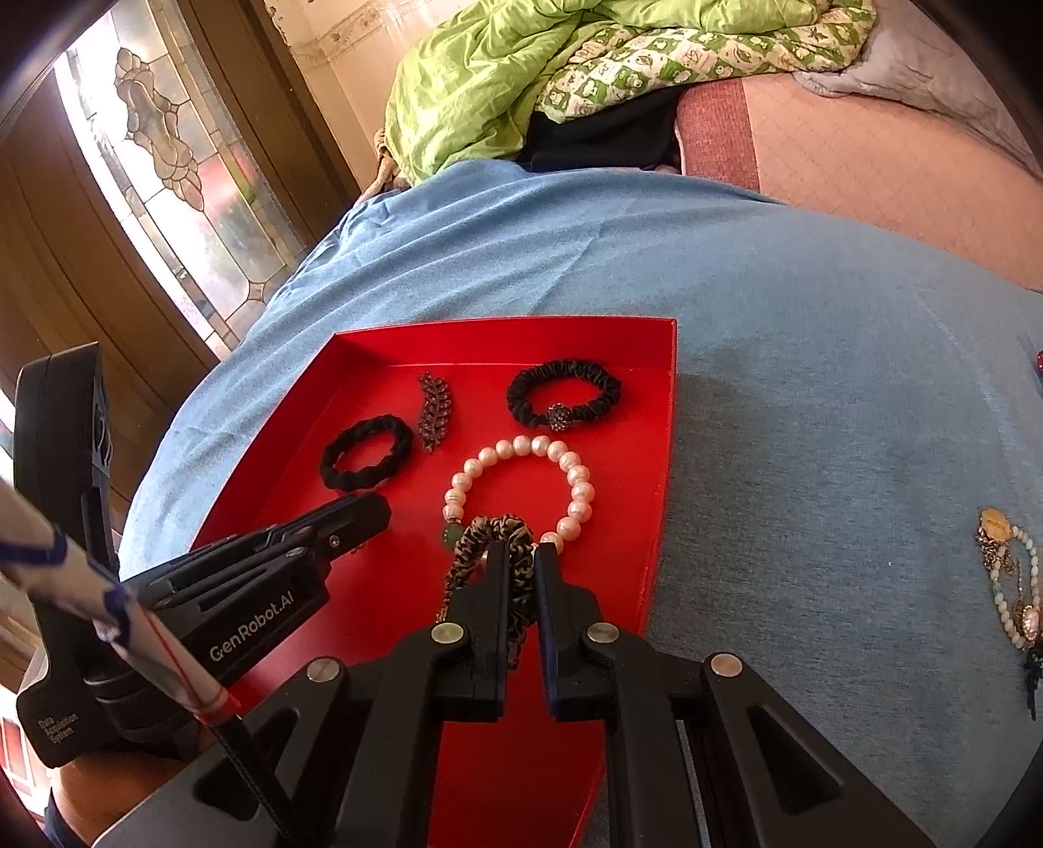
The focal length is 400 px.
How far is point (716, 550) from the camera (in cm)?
14.4
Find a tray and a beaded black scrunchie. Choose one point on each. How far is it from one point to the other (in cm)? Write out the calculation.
Tray: pixel (519, 781), depth: about 10.8 cm
Beaded black scrunchie: pixel (559, 416), depth: about 19.2 cm
Difference across the image: about 13.8 cm
Depth difference = 19.2 - 10.8 = 8.4 cm
Total distance = sqrt(difference across the image^2 + depth difference^2) = sqrt(13.8^2 + 8.4^2) = 16.2 cm
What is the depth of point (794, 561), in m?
0.129
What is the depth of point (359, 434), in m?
0.230
